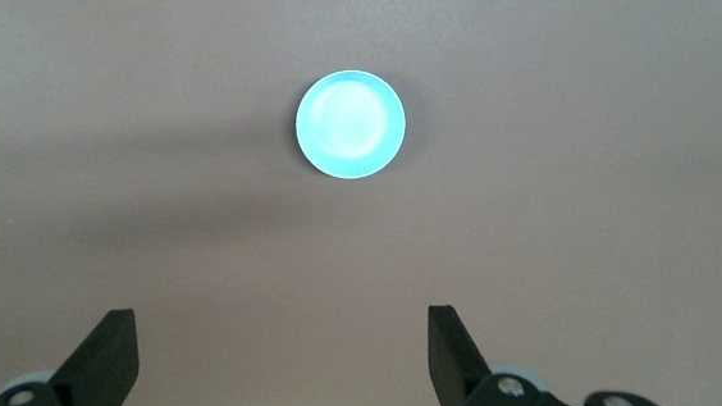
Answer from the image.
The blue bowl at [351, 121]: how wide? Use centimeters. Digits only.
12.3

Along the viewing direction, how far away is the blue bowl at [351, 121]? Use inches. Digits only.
23.0

